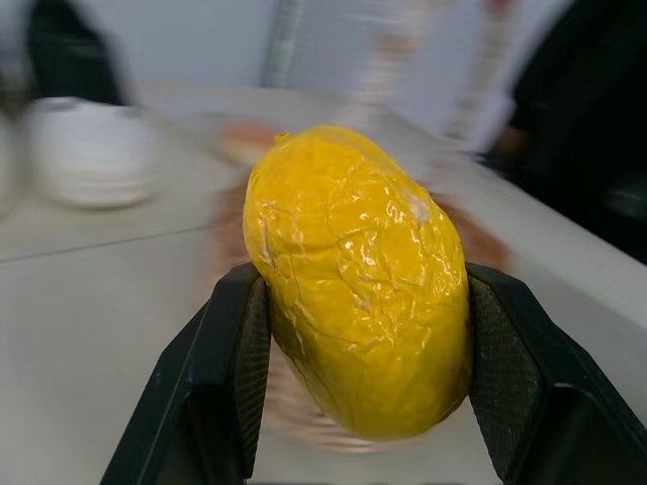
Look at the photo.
**How wide should I open the fingers to get around the fruit? In cm, please.**
4.3

**Tell me how far into the scene the fruit sits, measured from the camera. In cm, please.**
7.6

